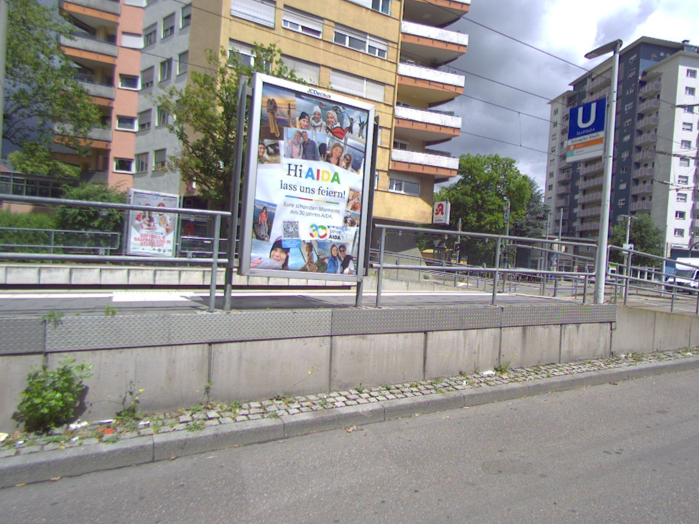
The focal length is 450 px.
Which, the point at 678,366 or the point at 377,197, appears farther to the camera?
the point at 377,197

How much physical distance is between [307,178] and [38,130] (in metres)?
24.3

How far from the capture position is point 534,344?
242 inches

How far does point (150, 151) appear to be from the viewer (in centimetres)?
3064

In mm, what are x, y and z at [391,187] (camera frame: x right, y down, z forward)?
(2902, -4811, 30682)

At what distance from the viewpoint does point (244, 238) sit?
4.35m

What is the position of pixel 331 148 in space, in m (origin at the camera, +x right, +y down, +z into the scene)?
(-0.18, -1.13, 4.77)

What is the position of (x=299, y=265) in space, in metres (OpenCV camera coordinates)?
(-0.50, 0.04, 4.60)

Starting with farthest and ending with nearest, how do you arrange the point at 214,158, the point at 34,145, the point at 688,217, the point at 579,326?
1. the point at 688,217
2. the point at 34,145
3. the point at 214,158
4. the point at 579,326

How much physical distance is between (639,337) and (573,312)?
6.17 ft

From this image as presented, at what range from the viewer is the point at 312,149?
15.2 feet

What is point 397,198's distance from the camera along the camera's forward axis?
30.7 meters

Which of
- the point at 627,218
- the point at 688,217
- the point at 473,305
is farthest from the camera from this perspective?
the point at 688,217

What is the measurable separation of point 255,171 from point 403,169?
27319mm

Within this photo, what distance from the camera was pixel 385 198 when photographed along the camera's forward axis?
30.4m

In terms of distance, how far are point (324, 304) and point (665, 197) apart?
273ft

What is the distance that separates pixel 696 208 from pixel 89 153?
84393mm

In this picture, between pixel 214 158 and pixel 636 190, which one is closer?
pixel 214 158

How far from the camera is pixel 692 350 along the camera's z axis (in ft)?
24.1

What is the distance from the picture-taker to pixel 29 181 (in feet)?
154

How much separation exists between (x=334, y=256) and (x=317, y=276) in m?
0.32

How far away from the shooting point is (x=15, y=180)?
46720mm

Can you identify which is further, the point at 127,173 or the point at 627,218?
the point at 627,218
